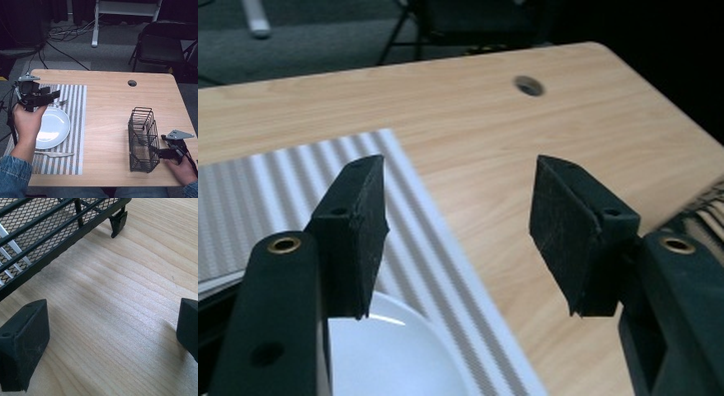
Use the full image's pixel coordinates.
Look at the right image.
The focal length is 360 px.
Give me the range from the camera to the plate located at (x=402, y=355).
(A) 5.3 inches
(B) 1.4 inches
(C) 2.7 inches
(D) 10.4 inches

(D)

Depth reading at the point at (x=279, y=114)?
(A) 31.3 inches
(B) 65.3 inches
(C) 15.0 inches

(C)

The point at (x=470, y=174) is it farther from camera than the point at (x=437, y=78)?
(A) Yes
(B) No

(B)

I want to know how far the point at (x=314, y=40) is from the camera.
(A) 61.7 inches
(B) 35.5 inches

(A)

